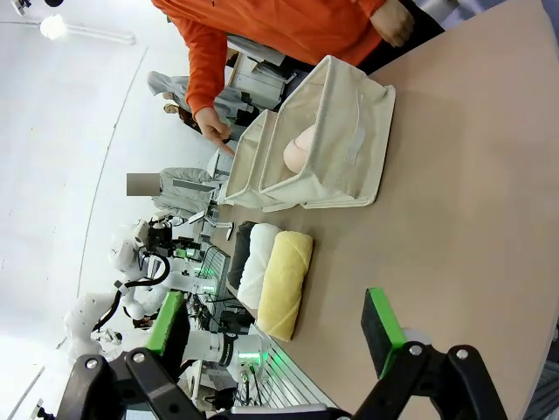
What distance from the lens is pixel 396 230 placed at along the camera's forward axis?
42.5 cm

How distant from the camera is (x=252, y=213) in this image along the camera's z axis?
1.147 m

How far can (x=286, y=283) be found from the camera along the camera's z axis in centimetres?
60.6

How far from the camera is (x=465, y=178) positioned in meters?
0.326

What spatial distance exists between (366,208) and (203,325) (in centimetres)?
206.5

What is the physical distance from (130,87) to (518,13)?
17.390 ft

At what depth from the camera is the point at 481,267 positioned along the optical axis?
280mm

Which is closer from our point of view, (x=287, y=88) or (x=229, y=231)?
(x=229, y=231)

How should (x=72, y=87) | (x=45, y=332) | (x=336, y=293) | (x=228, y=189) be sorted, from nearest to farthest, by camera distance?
(x=336, y=293) < (x=228, y=189) < (x=45, y=332) < (x=72, y=87)

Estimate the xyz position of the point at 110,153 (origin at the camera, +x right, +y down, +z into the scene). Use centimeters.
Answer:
(-258.0, -94.5, 429.2)

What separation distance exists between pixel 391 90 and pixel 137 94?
5.005m

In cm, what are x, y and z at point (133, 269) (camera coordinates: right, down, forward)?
(-51.8, 18.6, 102.6)

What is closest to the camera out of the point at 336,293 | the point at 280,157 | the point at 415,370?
the point at 415,370

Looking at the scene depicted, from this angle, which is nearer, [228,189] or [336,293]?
[336,293]

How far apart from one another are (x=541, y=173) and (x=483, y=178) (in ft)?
0.246

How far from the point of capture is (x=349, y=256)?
20.28 inches

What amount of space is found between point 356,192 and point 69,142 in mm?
5012

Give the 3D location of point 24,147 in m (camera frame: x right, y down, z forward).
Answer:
(-4.022, -1.072, 3.738)

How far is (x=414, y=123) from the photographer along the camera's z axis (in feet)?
1.425

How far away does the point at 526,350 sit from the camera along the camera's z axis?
204 millimetres

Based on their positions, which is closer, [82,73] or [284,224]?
[284,224]

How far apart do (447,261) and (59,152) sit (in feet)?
17.077

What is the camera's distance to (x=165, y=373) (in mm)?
88
